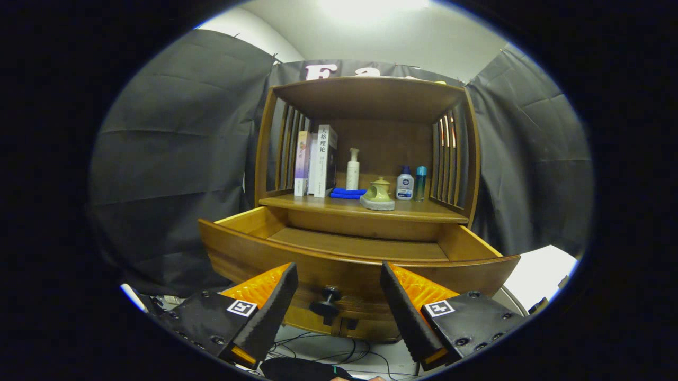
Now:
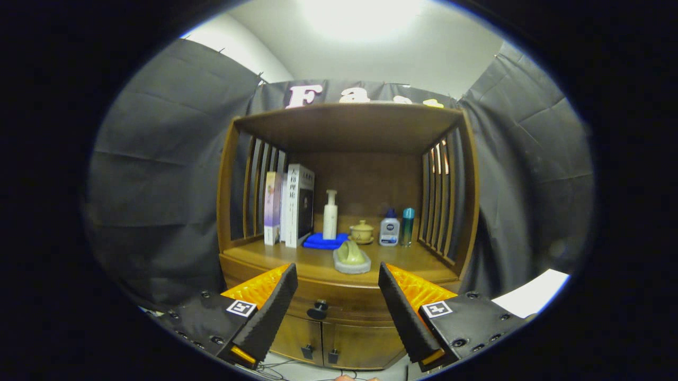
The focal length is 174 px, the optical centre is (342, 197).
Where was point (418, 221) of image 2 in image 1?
[429, 181]
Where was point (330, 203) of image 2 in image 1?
[353, 160]
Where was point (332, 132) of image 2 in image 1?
[357, 100]
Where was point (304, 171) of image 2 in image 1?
[331, 131]
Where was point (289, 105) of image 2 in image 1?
[305, 81]
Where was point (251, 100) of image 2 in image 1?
[268, 77]
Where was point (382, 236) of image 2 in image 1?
[399, 190]
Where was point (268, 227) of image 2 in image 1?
[299, 179]
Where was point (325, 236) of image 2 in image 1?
[348, 188]
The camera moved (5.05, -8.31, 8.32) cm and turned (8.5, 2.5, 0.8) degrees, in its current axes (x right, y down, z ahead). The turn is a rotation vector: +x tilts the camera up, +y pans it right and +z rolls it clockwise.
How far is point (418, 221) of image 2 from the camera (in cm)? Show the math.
Same point in image 1: (429, 181)
Lens distortion: too large to triangulate
Depth ≈ 59.6 cm
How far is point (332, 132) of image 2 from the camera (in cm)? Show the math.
Same point in image 1: (357, 100)
Lens distortion: too large to triangulate
Depth ≈ 45.9 cm
